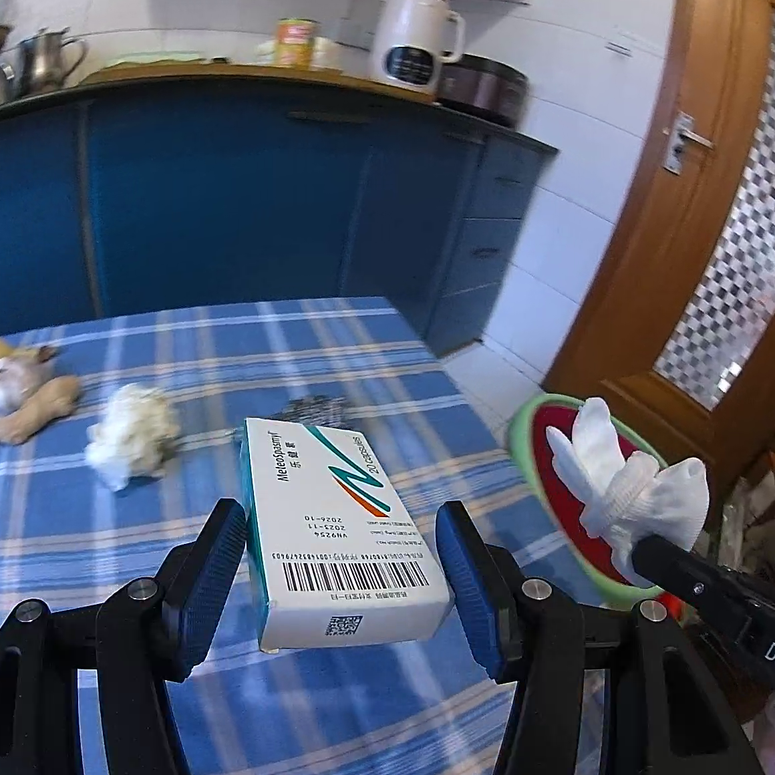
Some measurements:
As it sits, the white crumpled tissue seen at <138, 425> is 45 mm tall.
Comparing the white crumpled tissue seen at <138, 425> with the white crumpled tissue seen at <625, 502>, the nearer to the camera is the white crumpled tissue seen at <625, 502>.
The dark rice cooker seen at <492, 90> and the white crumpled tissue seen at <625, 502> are 1229 mm apart.
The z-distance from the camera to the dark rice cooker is 877 mm.
